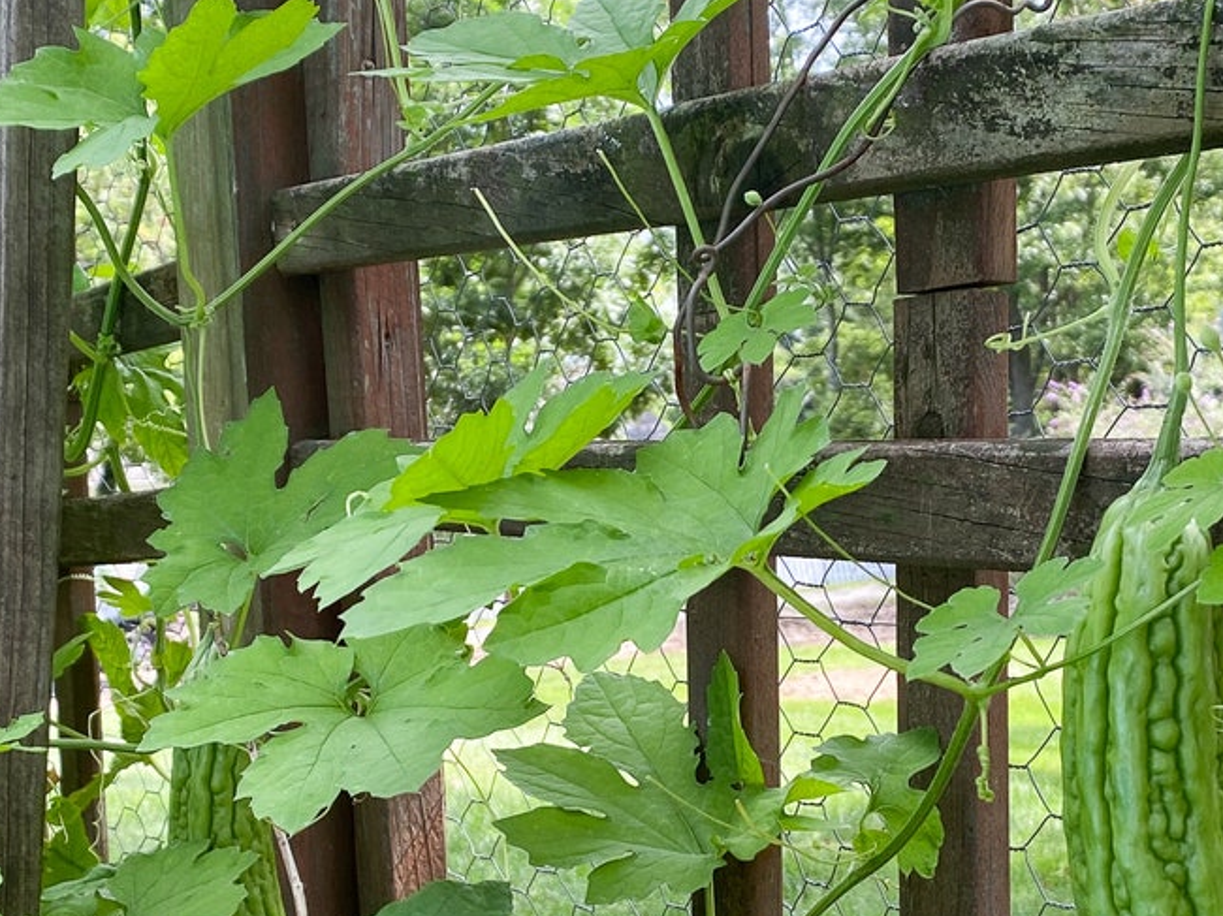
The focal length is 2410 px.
Tell me the distance from the viewpoint to the green bitter gourd @ column 1169, row 879. Give it in cm.
=> 63.4
Estimate how far from the lens the vine leaf @ column 619, row 538 is. Give it in cm.
=> 67.0
The spot at pixel column 1214, row 762 — depth? Give it in cm.
=> 63.6
From where the camera stands, is the spot at pixel column 618, row 738 or the spot at pixel column 467, row 913 closer?
=> spot at pixel column 467, row 913
Measure the straight-line distance from the vine leaf @ column 619, row 538 to the green bitter gourd @ column 1169, row 879. Give it in cm.
=> 17.6
Please report the distance between the lens and the spot at pixel column 446, row 480. Give it in cm.
=> 67.4
dist the spot at pixel column 1214, row 762 to the spot at pixel column 467, row 913? Give it in cm.
=> 22.6
